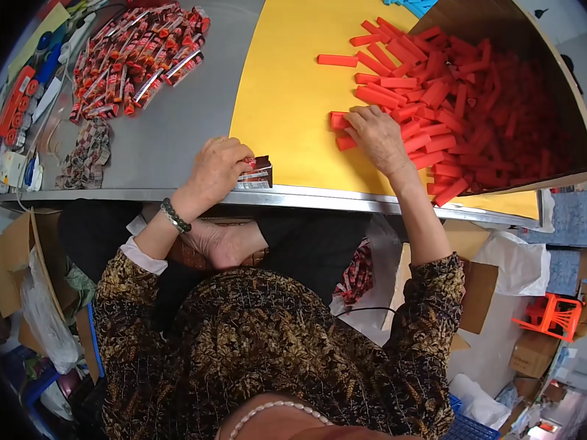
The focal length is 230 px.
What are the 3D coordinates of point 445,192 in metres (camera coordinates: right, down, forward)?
(0.306, -0.057, 0.381)

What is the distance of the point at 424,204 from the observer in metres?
0.292

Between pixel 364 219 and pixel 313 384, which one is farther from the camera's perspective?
pixel 364 219

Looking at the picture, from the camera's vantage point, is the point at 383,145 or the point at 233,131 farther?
the point at 233,131

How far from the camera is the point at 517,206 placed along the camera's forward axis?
43.7cm

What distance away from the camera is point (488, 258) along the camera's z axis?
0.685m

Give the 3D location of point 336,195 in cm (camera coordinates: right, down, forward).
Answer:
(7.3, -4.1, 37.9)

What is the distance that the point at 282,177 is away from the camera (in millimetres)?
372

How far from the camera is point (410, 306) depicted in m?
0.274

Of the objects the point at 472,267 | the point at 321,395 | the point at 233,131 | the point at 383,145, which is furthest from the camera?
the point at 472,267

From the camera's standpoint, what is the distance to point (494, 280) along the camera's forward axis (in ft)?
1.974

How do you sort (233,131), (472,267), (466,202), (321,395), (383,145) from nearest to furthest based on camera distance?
(321,395), (383,145), (233,131), (466,202), (472,267)

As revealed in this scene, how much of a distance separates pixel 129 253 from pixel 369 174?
1.323ft

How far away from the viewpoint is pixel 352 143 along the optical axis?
37.2 centimetres

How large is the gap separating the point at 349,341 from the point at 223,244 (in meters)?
0.315

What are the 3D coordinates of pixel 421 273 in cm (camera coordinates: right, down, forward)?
(18.7, 8.0, 28.8)

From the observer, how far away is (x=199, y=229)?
1.522 feet

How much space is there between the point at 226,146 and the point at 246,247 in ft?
0.838

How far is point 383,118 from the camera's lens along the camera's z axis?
30.3cm

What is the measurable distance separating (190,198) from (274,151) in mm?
166

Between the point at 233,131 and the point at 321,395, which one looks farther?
the point at 233,131

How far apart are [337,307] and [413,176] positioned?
31.59 inches

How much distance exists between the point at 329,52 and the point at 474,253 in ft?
3.183
